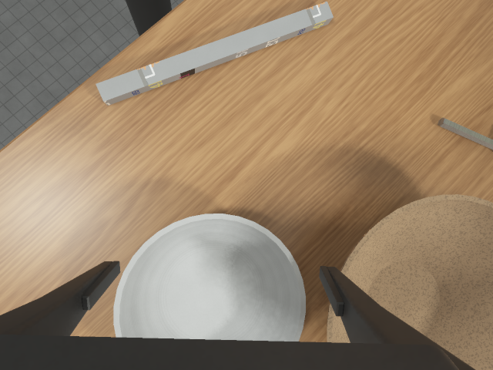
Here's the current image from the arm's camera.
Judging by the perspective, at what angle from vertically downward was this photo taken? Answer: 9 deg.
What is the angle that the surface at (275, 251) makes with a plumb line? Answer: 27 deg.
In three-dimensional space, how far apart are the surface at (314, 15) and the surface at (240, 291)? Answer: 187 millimetres.
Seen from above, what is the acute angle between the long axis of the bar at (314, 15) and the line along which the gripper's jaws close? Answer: 25 deg.
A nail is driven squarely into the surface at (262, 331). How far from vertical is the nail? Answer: 39 deg.
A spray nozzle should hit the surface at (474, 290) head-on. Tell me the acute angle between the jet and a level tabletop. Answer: 53 deg.
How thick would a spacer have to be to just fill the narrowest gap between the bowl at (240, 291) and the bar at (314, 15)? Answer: 83 millimetres.
